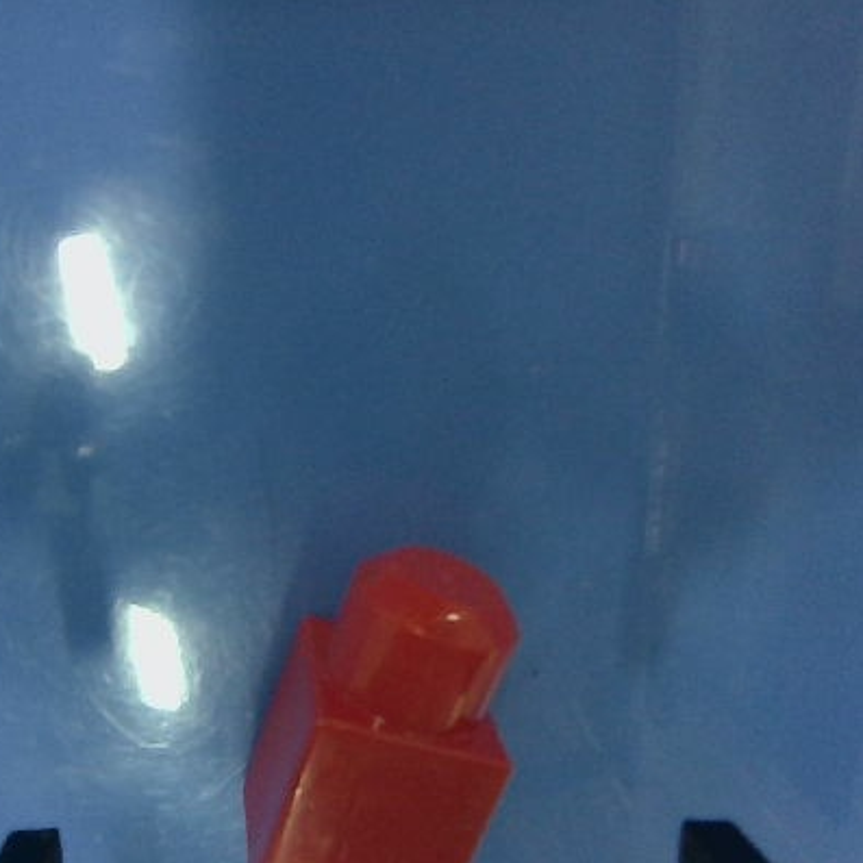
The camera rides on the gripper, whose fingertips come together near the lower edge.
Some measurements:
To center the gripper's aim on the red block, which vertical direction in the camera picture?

Up in the wrist-cam view.

